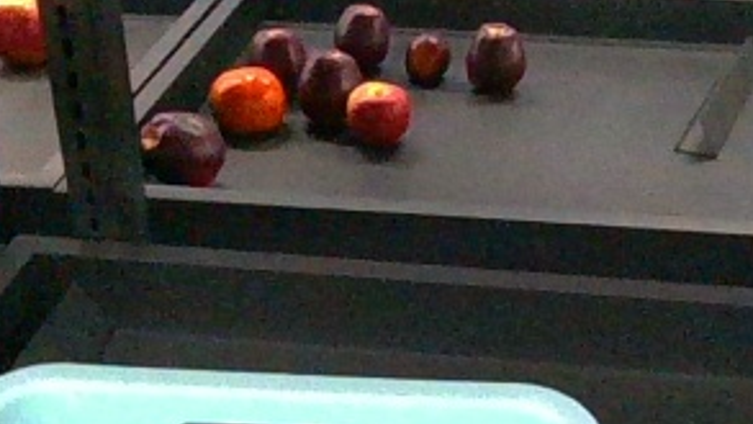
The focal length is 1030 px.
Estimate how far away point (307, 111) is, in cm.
122.0
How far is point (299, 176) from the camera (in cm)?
111.2
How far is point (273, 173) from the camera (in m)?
1.118
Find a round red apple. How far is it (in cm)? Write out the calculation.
Position in the image: (376, 106)
Opposite edges: (379, 83), (379, 147)
Span in the image = 147 - 83 = 64 px
Physical span ~ 7.2 cm
Depth = focal length * physical span / span in the image = 1030 * 7.2 / 64 = 115.9 cm
